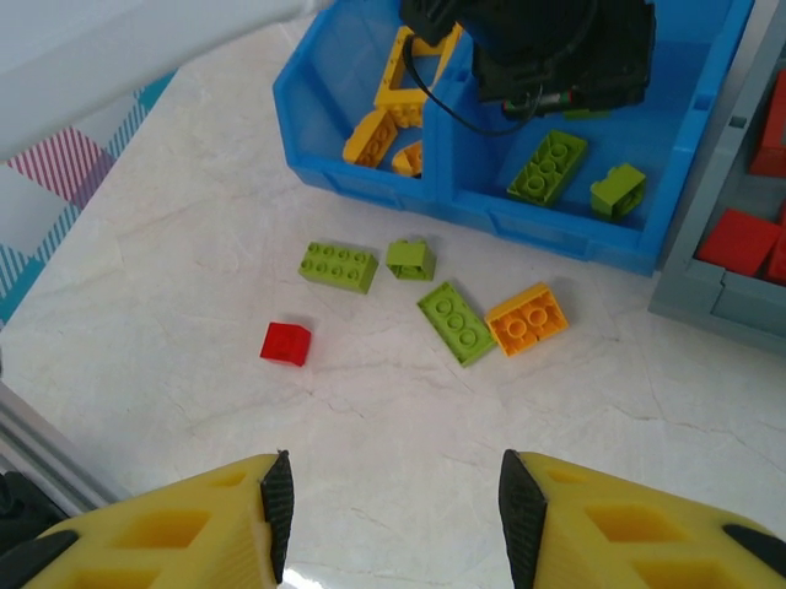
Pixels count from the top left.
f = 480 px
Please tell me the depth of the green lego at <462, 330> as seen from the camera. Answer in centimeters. 36.3 centimetres
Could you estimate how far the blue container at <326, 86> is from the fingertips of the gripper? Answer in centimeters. 40.1 centimetres
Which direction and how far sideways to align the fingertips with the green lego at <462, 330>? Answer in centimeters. 5.4 centimetres right
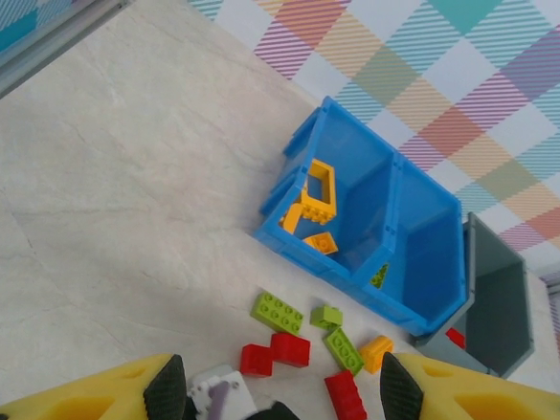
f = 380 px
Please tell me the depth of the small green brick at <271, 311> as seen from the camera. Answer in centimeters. 46.5 centimetres
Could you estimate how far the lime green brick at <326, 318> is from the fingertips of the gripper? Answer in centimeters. 41.1 centimetres
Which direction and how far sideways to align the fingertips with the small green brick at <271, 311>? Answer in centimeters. 1.0 centimetres left
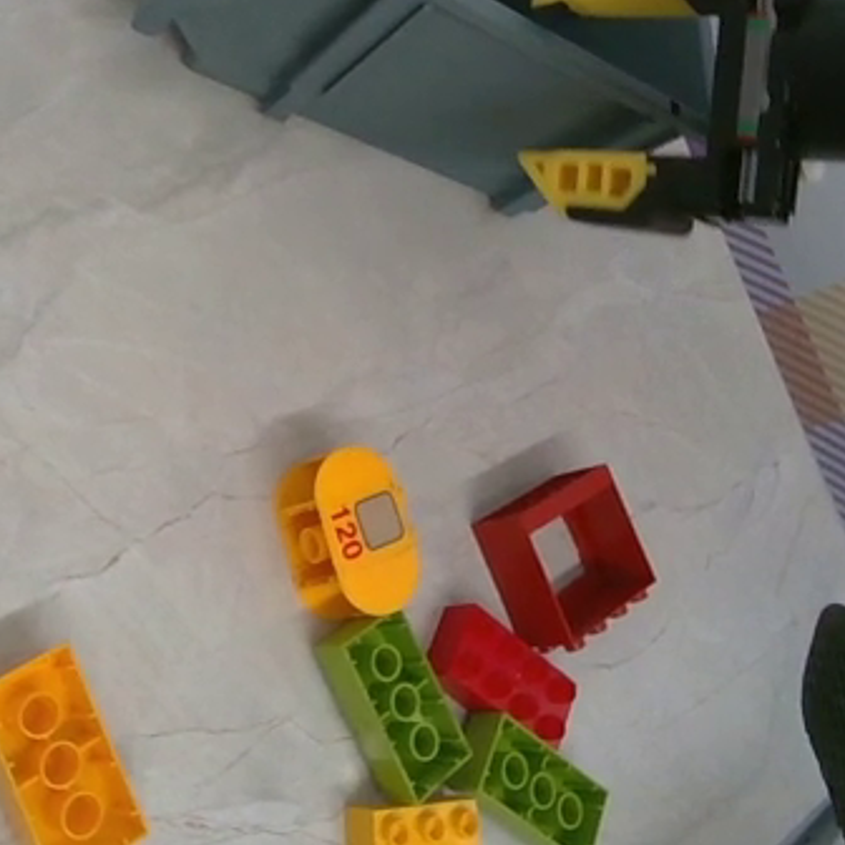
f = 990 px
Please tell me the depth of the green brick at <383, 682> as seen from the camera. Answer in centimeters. 36.7 centimetres
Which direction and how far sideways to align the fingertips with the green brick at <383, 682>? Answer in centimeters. 1.7 centimetres right
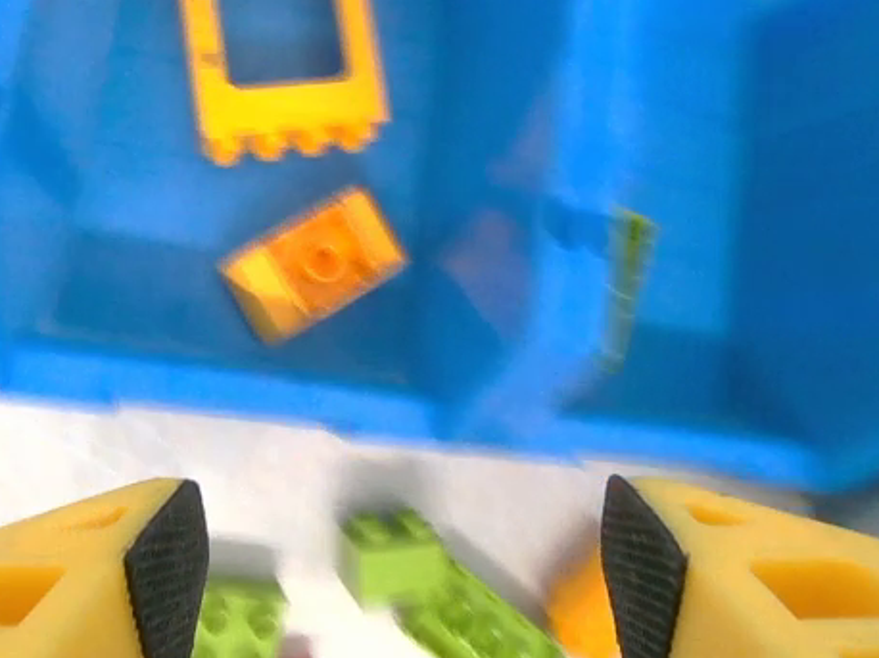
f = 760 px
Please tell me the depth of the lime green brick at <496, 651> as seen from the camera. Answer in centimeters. 28.4 centimetres
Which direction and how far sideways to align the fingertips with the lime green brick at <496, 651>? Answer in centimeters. 3.7 centimetres right
